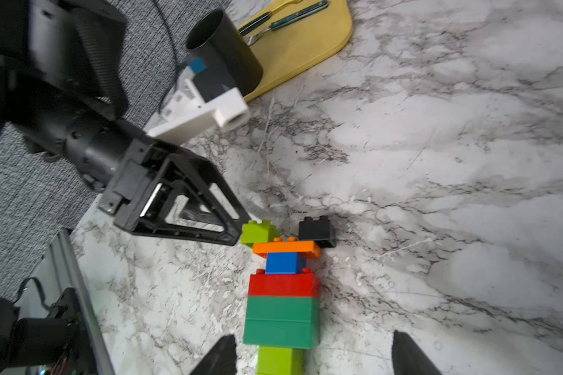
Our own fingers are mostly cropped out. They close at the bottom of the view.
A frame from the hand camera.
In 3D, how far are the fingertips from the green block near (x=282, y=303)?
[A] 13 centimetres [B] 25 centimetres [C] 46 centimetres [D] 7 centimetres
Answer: [A]
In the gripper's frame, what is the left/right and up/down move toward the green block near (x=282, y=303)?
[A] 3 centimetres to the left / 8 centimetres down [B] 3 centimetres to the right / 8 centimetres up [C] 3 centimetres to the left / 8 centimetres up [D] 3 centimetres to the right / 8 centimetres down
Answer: [A]
